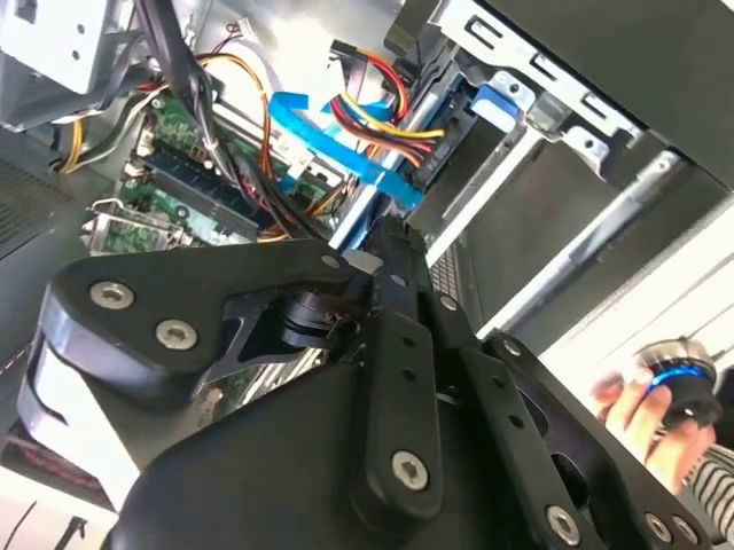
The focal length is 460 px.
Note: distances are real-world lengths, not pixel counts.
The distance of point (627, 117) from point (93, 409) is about seventeen centimetres.
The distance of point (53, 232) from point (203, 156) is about eleven centimetres.
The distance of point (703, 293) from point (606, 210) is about twenty-eight centimetres.
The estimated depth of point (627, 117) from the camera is fifteen centimetres.
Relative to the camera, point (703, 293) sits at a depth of thirty-seven centimetres.
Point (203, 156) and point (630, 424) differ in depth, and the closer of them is point (203, 156).
